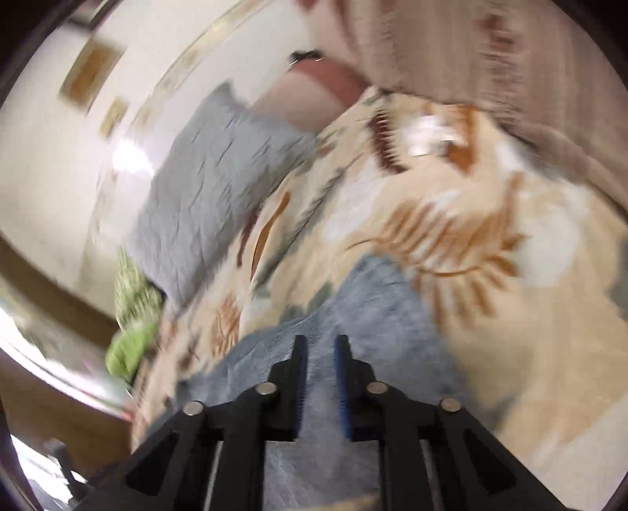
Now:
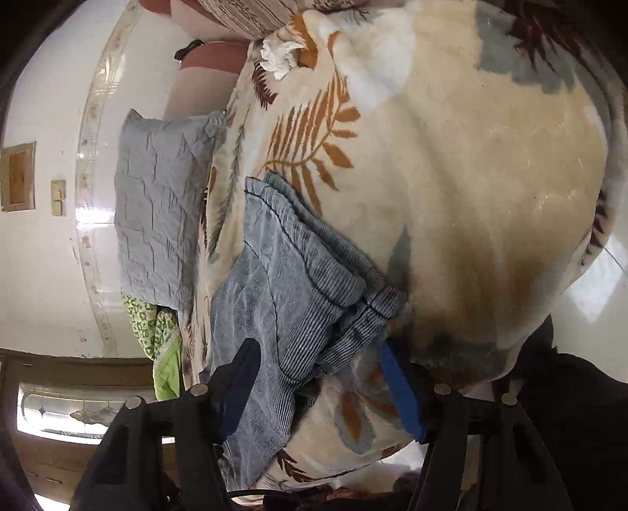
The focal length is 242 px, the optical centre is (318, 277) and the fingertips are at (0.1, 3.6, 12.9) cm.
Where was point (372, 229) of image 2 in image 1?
[490, 379]
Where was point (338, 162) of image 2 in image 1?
[481, 304]
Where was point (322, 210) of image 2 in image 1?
[447, 338]
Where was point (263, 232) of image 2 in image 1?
[368, 321]
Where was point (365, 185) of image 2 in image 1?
[500, 341]
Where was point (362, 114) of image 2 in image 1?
[521, 276]
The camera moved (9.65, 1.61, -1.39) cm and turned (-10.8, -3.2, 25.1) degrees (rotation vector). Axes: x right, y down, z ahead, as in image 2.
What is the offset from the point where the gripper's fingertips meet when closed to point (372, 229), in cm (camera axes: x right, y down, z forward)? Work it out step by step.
In image 1: (490, 379)
Lens distortion: too large to triangulate
Estimated depth ≈ 12.2 cm
Right of the camera = (x − centre x) × depth ÷ focal length = (372 − 318) × 12.2 ÷ 242 = 2.7 cm
Down from the camera = (y − centre y) × depth ÷ focal length = (229 − 277) × 12.2 ÷ 242 = -2.4 cm
Offset = (right, down, depth) − fingertips = (2.7, -2.4, 12.2) − (0.1, 3.6, 12.9) = (2.6, -6.0, -0.7) cm
Between the fingers? no
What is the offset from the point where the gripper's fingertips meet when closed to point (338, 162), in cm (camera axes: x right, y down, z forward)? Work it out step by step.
In image 1: (481, 304)
Lens distortion: too large to triangulate
Estimated depth ≈ 14.0 cm
Right of the camera ≈ 1.3 cm
Down from the camera ≈ -7.2 cm
Offset = (right, down, depth) − fingertips = (1.3, -7.2, 14.0) − (0.1, 3.6, 12.9) = (1.2, -10.8, 1.1) cm
Between the fingers? no
